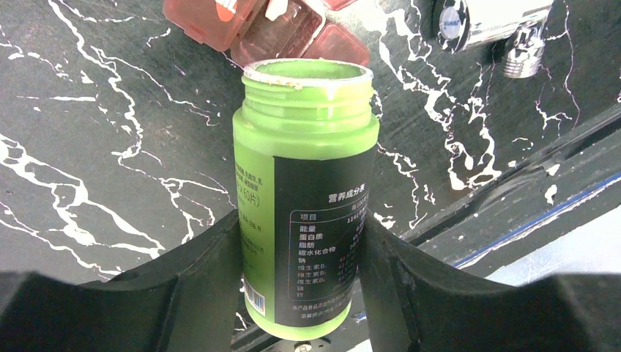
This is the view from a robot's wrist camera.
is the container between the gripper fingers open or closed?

Open, no lid on

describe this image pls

A wrist-camera view of a green container with a black label between two dark gripper fingers, over a black-and-white marbled surface with some red and silver items near the top edge.

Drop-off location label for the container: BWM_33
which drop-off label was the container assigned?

The container's drop-off label is BWM_33.

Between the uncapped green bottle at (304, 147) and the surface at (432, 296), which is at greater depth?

uncapped green bottle at (304, 147)

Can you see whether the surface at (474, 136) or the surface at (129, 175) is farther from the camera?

surface at (474, 136)

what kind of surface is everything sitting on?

It's a dark, marble-patterned surface with white veins.

